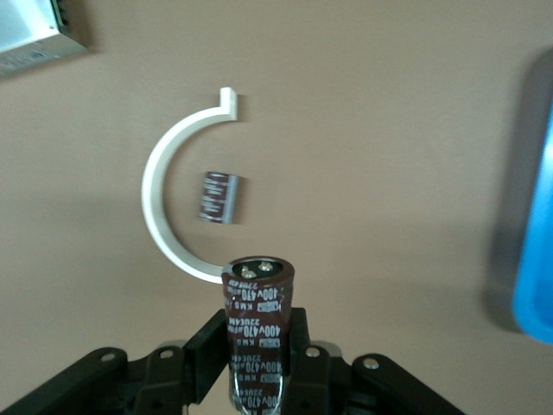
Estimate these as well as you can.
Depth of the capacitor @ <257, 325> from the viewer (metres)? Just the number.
0.128
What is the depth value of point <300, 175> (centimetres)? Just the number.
32.7
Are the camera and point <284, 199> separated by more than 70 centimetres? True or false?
false
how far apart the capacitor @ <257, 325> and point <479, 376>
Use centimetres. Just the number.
31.2
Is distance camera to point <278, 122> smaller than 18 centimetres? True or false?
false
